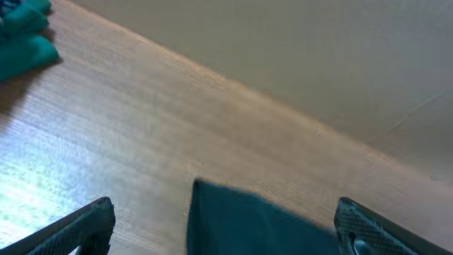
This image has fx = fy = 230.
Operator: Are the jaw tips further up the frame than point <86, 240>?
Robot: Yes.
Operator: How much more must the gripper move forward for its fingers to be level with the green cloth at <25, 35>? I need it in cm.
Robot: Roughly 17.5 centimetres ahead of the tips.
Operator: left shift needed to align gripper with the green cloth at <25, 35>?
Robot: yes
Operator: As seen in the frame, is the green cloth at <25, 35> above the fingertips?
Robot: Yes.
